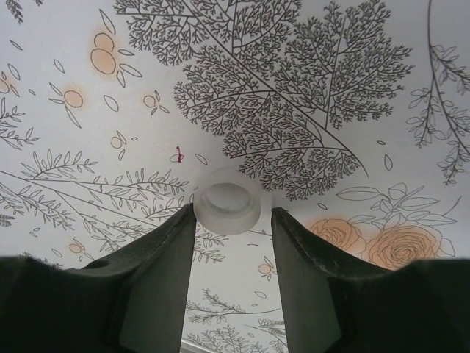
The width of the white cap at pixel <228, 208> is 3.5 centimeters.
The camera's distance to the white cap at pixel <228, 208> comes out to 15.4 centimeters.
